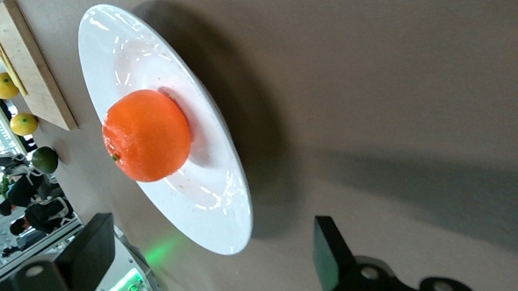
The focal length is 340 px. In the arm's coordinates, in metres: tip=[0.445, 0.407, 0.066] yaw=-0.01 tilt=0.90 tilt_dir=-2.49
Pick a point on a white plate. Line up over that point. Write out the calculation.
White plate: pixel (205, 198)
Going straight down, the gripper lands at: (302, 148)
Gap right in the picture ≈ -0.086 m
Gap up in the picture ≈ -0.110 m
Picture right, in the arm's axes = (cos(yaw), sin(yaw)) = (cos(-0.01), sin(-0.01)) = (1.000, -0.010)
Picture up, in the arm's axes = (-sin(yaw), cos(yaw)) = (0.010, 1.000)
Move = gap right × picture right + gap up × picture up = -0.086 × (1.000, -0.010) + (-0.110) × (0.010, 1.000) = (-0.087, -0.109) m
Target = tip + move = (0.445, 0.407) + (-0.087, -0.109) = (0.358, 0.298) m
Length of the move = √((-0.087)² + (-0.109)²) = 0.139 m
Already lined up (within 0.02 m)? 0.139 ≥ 0.02, so no
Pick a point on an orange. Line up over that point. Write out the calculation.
Orange: pixel (146, 131)
Going straight down, the gripper lands at: (302, 148)
Gap right in the picture ≈ -0.108 m
Gap up in the picture ≈ -0.021 m (measured parallel to the ground, though from here the point appears above the landing spot)
Picture right, in the arm's axes = (cos(yaw), sin(yaw)) = (cos(-0.01), sin(-0.01)) = (1.000, -0.010)
Picture up, in the arm's axes = (-sin(yaw), cos(yaw)) = (0.010, 1.000)
Move = gap right × picture right + gap up × picture up = -0.108 × (1.000, -0.010) + (-0.021) × (0.010, 1.000) = (-0.108, -0.020) m
Target = tip + move = (0.445, 0.407) + (-0.108, -0.020) = (0.337, 0.387) m
Length of the move = √((-0.108)² + (-0.020)²) = 0.110 m
Already lined up (within 0.02 m)? 0.110 ≥ 0.02, so no
